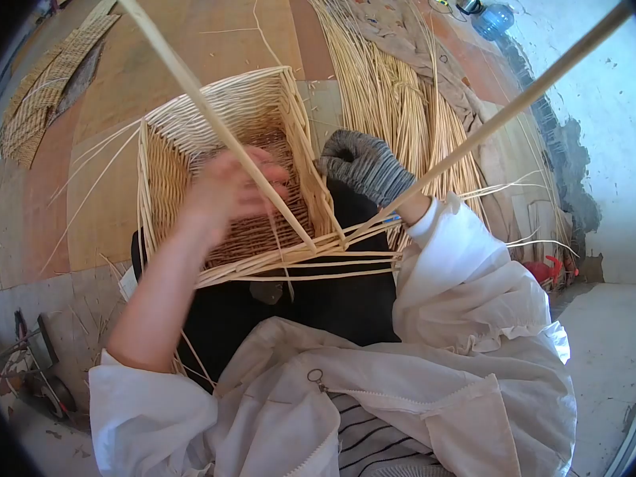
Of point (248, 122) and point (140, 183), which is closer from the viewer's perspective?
point (140, 183)

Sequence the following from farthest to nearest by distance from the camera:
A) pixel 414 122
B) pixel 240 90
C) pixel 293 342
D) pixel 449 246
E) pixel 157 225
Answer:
pixel 414 122, pixel 293 342, pixel 240 90, pixel 157 225, pixel 449 246

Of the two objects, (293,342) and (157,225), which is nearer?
(157,225)

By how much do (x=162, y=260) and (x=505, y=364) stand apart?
337 mm

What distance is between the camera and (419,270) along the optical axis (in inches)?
10.58

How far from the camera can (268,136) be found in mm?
466

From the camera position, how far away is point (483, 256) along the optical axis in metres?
0.24

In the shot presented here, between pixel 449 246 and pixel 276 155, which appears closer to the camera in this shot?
pixel 449 246

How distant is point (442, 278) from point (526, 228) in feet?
4.45

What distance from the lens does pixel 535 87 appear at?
1.12m

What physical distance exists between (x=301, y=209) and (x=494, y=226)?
993 mm

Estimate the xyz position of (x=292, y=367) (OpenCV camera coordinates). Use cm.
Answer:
(-3.6, 17.5, 29.6)

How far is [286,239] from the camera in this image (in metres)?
0.44

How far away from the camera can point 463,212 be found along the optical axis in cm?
24.3

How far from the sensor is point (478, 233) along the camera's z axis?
24.4cm

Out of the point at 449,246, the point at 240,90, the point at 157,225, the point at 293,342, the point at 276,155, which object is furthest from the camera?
the point at 276,155

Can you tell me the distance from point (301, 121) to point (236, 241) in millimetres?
253

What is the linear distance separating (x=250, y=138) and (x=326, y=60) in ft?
2.59

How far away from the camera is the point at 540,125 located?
121.2cm

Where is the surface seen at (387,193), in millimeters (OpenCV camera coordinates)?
(77, -50, 258)

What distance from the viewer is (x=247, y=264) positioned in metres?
0.27

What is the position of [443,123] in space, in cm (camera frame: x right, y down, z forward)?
(54.4, -50.4, 87.9)

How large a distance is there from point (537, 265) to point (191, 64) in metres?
2.04
